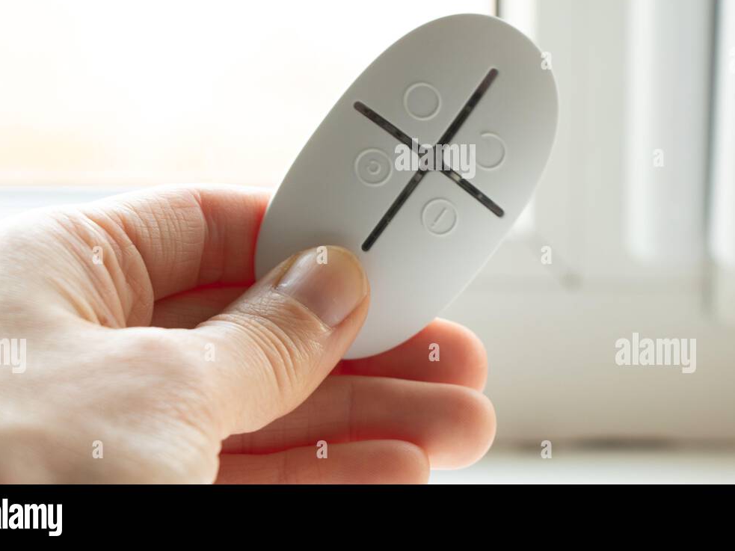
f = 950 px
Operator: how wide is the x-shaped black slot, more than 2 inches? Yes or no?
Robot: No
Operator: Can I get the width of the white oval remote control?
Robot: 1.5 inches
Operator: Distance of the x-shaped black slot from the lens?
Robot: 6.7 inches
Operator: wondering how long the white oval remote control is
Robot: 2.6 inches
